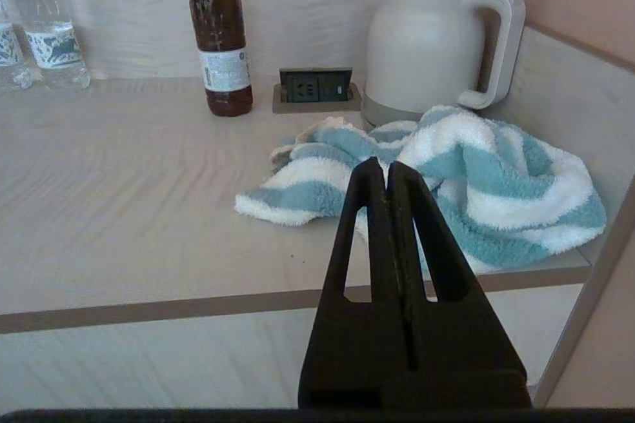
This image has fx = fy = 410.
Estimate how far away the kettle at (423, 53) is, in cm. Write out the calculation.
Physical span ≈ 17.2 cm
Edges: (367, 49), (514, 61)
Span in the image = sqrt((514 - 367)^2 + (61 - 49)^2) = 147 px
Distance from the camera = focal length * physical span / span in the image = 410 * 17.2 / 147 = 48.0 cm
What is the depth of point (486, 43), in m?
0.483
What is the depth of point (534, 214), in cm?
29.5
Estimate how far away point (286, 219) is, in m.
0.374
